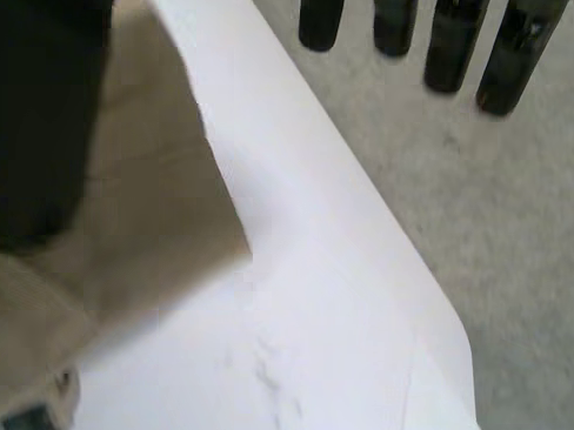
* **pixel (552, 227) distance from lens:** 53.0cm
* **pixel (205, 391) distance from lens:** 19.7cm
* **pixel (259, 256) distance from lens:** 28.1cm
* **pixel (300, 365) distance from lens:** 26.0cm
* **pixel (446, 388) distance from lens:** 42.6cm
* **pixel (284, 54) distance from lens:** 54.8cm
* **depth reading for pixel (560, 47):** 47.0cm
